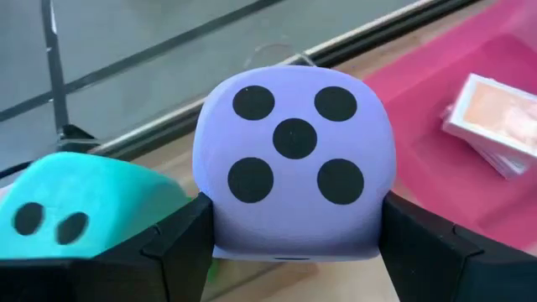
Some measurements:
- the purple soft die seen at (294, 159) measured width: 7.5 cm.
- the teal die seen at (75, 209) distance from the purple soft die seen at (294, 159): 12.6 cm.
